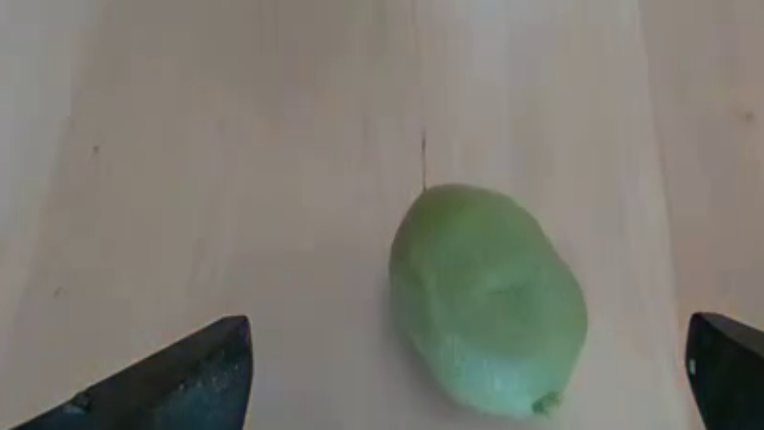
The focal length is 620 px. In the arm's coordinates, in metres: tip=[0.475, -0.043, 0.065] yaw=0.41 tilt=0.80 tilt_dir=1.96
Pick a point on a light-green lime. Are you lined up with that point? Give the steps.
Light-green lime: pixel (485, 299)
Spot straight below the gripper: (446, 399)
Error right in the picture ≈ 0.007 m
Error up in the picture ≈ 0.019 m
Picture right, in the arm's axes = (cos(yaw), sin(yaw)) = (cos(0.41), sin(0.41)) = (0.917, 0.399)
Picture up, in the arm's axes = (-sin(yaw), cos(yaw)) = (-0.399, 0.917)
Move = error right × picture right + error up × picture up = 0.007 × (0.917, 0.399) + 0.019 × (-0.399, 0.917) = (-0.001, 0.020) m
Target = tip + move = (0.475, -0.043) + (-0.001, 0.020) = (0.474, -0.023) m
Length of the move = √((-0.001)² + 0.020²) = 0.02002 m
Lined up (within 0.02 m)? 0.02002 ≥ 0.02, so no
